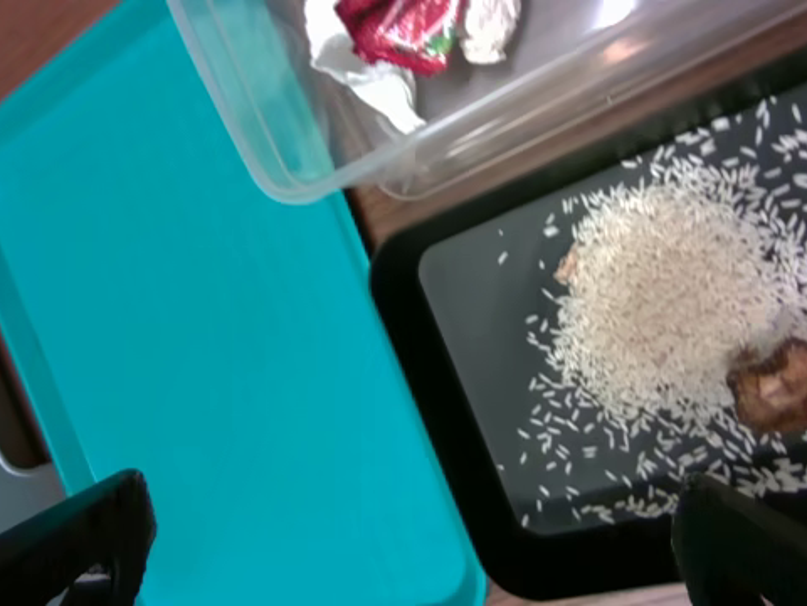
In this image, how far are the gripper's fingertips from the brown chunk @ column 794, row 388?
[A] 0.201 metres [B] 0.417 metres

[A]

how far ahead of the gripper tips is the teal tray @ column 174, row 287 along its axis
[A] 0.558 metres [B] 0.256 metres

[B]

Is the target, the teal tray, left or right of where the fingers are?
[A] left [B] right

[A]

